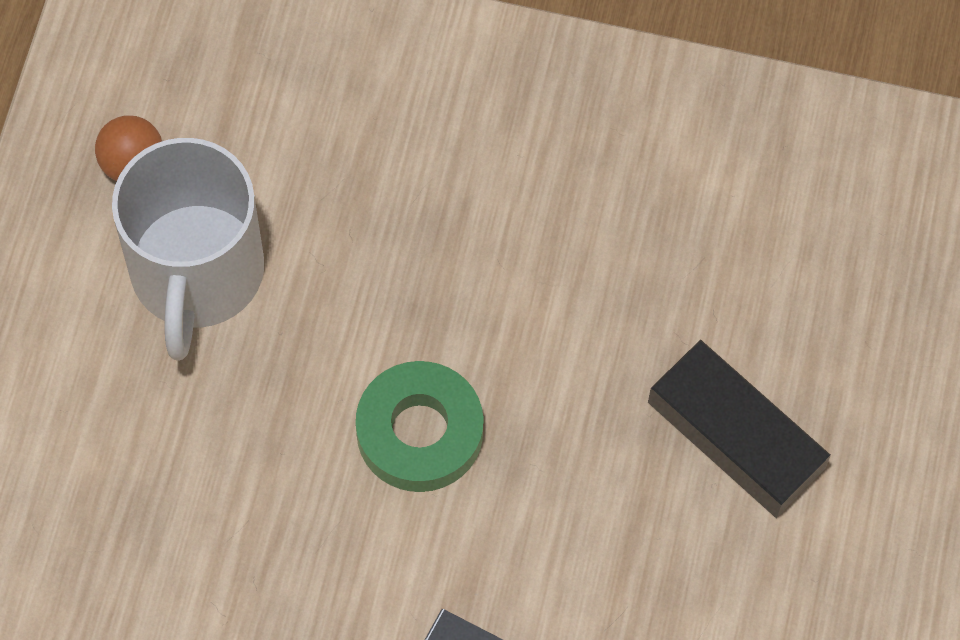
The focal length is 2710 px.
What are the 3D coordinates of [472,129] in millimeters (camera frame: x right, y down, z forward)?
(-4, -113, 1613)

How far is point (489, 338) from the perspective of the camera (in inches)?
61.49

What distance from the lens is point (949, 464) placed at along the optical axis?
5.040ft

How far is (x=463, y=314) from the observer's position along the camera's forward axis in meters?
1.567

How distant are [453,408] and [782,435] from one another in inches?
7.28

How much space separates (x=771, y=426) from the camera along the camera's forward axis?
1.515m

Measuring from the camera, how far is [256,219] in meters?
1.514

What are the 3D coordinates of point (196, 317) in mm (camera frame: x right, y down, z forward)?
(-162, -1, 1548)

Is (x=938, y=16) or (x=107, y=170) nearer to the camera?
(x=107, y=170)

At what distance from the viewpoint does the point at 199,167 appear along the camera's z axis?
5.045 ft

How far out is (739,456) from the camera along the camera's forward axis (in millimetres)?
1509

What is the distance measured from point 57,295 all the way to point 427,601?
0.283 metres

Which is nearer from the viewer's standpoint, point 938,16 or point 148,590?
point 148,590

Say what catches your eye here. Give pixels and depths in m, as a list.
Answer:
- mug (185, 224): 1.583 m

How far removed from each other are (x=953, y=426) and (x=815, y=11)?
3.807ft

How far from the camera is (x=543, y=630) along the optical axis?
1.496 metres

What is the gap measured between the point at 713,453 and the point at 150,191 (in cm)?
35.3
